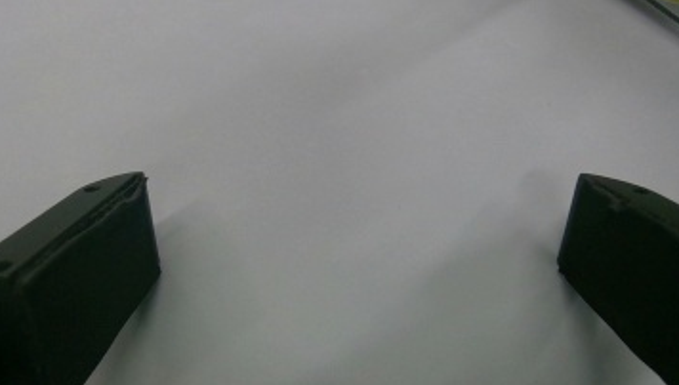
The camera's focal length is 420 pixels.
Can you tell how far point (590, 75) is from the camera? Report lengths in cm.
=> around 12.1 cm
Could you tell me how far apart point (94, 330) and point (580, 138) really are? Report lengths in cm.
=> around 12.0 cm
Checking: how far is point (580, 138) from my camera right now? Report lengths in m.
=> around 0.112 m
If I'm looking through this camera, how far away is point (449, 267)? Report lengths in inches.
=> around 3.9 in
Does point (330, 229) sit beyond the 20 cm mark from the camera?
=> nope
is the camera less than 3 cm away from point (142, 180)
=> nope
